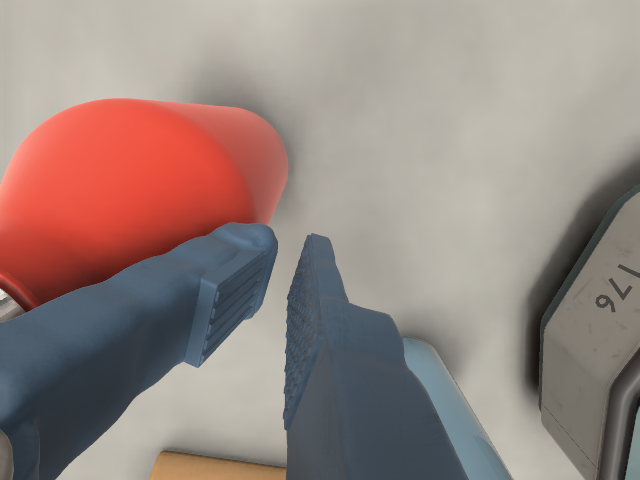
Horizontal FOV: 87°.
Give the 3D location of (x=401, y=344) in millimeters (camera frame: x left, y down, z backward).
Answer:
(-19, 25, -80)

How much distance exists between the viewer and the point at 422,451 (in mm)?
53

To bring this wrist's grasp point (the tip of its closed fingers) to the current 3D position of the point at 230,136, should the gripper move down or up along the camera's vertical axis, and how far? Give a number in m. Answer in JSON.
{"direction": "up", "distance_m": 0.059}

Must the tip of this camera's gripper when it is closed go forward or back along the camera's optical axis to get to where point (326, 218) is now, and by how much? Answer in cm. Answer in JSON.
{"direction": "forward", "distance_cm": 20.0}

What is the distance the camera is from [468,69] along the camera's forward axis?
0.303m

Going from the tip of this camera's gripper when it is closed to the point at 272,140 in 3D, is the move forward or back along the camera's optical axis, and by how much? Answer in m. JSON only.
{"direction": "forward", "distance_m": 0.109}

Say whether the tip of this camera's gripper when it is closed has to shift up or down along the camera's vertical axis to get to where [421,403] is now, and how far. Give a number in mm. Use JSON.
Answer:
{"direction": "down", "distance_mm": 20}

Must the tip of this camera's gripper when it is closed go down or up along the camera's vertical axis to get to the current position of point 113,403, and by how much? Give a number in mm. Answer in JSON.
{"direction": "down", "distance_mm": 22}

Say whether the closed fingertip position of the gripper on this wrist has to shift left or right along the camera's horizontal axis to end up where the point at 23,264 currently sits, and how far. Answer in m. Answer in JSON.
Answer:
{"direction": "left", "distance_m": 0.054}

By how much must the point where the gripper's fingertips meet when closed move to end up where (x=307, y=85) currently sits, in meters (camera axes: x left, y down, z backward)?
(0.001, -0.147, -0.155)

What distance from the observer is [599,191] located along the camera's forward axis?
1.166ft

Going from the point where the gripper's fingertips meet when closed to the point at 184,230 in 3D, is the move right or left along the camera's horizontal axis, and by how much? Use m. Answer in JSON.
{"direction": "left", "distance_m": 0.035}

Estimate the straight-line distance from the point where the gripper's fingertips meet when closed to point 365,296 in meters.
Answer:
0.251

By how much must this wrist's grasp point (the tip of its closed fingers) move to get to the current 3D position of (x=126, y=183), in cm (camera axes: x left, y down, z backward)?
(4.8, -2.8, 4.1)

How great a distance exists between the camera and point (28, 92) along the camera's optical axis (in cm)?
28.5

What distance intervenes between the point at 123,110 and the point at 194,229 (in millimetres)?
49

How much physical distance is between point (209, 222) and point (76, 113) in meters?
0.059

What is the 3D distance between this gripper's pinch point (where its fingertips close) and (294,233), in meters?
0.205

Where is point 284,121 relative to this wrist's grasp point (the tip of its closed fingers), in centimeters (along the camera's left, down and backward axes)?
(2.2, -11.9, -16.4)

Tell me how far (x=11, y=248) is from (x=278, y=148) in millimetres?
204
